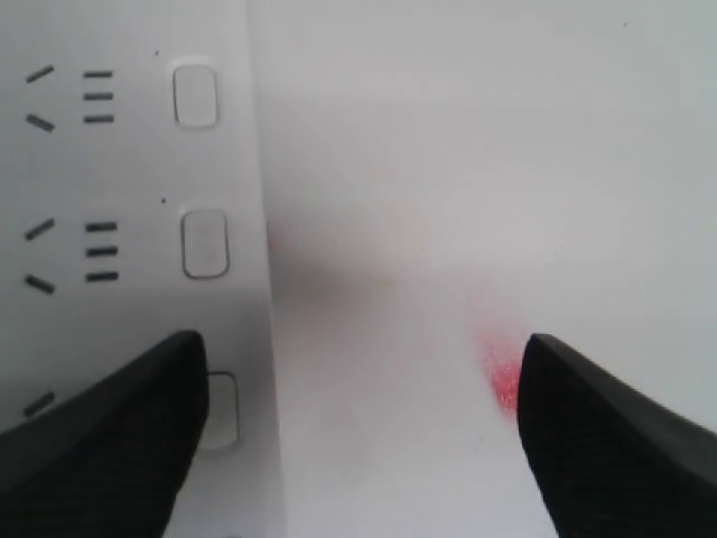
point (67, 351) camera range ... 14 centimeters
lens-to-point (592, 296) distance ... 20 centimeters
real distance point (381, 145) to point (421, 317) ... 6 centimeters
